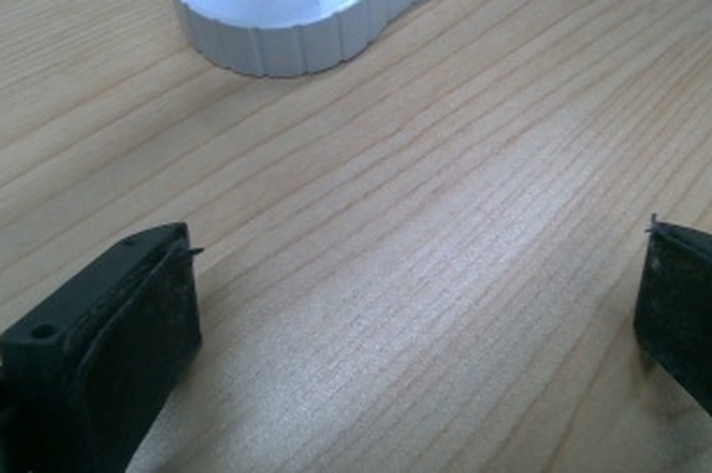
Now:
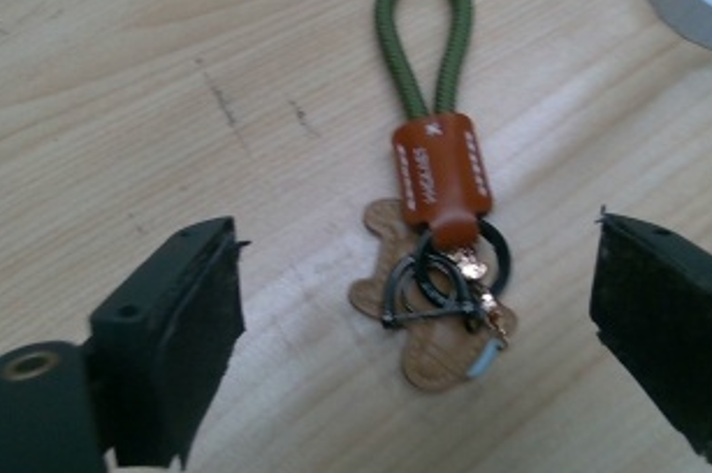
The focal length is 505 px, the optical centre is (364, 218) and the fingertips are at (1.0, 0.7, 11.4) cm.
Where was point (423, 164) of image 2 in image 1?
out of view
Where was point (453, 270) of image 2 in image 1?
out of view
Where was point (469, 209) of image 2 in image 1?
out of view
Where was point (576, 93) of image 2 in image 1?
[51, 139]
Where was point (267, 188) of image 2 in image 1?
out of view
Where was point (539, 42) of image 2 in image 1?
[24, 82]
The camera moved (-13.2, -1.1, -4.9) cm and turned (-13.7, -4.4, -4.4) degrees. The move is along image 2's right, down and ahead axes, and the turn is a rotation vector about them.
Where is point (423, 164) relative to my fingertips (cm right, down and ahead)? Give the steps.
Same point in image 1: out of view, so can't triangulate
Estimated depth ≈ 14.6 cm
Right of the camera = (x - centre x) * depth / focal length = (423 - 364) * 14.6 / 505 = 1.7 cm
Down from the camera = (y - centre y) * depth / focal length = (164 - 218) * 14.6 / 505 = -1.6 cm
From the fingertips = (right, down, depth) - fingertips = (1.7, -1.6, 14.6) - (1.0, 0.7, 11.4) = (0.7, -2.3, 3.2) cm
Between the fingers? no
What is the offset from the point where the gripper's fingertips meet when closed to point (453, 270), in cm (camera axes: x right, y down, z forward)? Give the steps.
Same point in image 1: out of view, so can't triangulate
Estimated depth ≈ 14.3 cm
Right of the camera = (x - centre x) * depth / focal length = (453 - 364) * 14.3 / 505 = 2.5 cm
Down from the camera = (y - centre y) * depth / focal length = (270 - 218) * 14.3 / 505 = 1.5 cm
From the fingertips = (right, down, depth) - fingertips = (2.5, 1.5, 14.3) - (1.0, 0.7, 11.4) = (1.5, 0.8, 2.9) cm
Between the fingers? no
